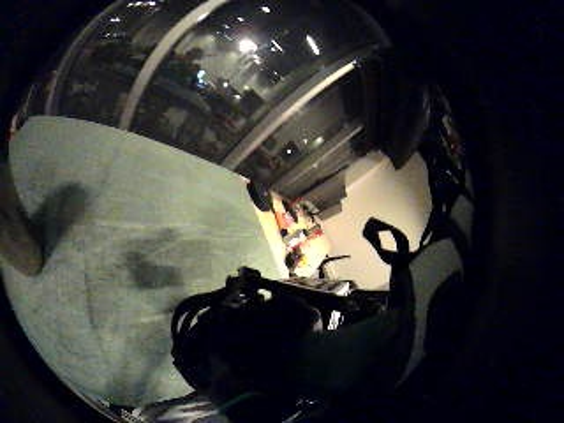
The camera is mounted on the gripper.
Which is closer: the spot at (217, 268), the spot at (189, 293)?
The spot at (189, 293)
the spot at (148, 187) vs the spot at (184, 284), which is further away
The spot at (148, 187)
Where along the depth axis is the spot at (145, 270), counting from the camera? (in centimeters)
Roughly 21.0 cm
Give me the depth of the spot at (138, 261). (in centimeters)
Roughly 20.8 cm
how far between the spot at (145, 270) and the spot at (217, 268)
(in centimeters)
Roughly 15.7 cm
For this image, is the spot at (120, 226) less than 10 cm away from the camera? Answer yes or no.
No
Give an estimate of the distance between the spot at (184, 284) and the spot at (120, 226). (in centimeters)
Roughly 17.3 cm
